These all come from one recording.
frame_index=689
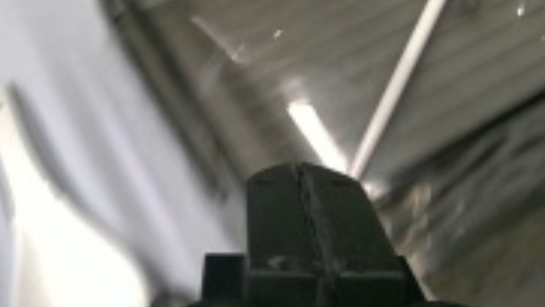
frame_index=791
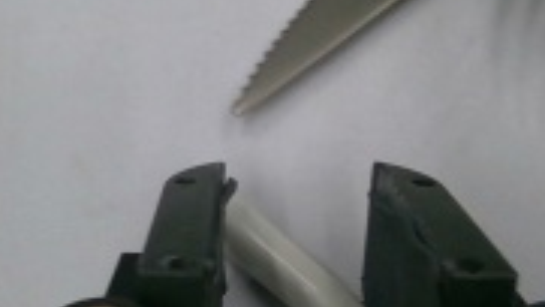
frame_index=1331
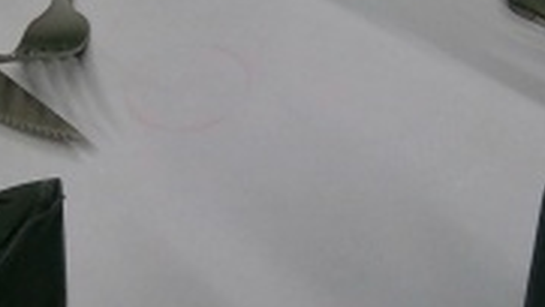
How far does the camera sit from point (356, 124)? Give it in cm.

about 18.8 cm

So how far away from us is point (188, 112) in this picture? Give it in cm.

about 19.5 cm

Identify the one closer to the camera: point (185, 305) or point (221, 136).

point (185, 305)

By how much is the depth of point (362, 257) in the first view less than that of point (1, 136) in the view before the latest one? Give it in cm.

3.6 cm

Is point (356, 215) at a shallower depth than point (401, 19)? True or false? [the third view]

true

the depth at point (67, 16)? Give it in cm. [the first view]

about 28.0 cm

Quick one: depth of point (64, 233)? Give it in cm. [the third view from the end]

about 22.6 cm

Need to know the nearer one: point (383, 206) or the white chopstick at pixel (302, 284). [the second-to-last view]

point (383, 206)

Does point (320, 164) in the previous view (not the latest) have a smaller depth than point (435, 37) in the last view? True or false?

true

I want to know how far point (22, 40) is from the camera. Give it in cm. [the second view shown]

about 12.6 cm

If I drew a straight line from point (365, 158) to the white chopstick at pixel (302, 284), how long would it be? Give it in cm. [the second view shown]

about 2.7 cm

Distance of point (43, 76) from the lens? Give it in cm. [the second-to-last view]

about 12.3 cm

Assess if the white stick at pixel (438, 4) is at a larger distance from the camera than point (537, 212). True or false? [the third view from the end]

true

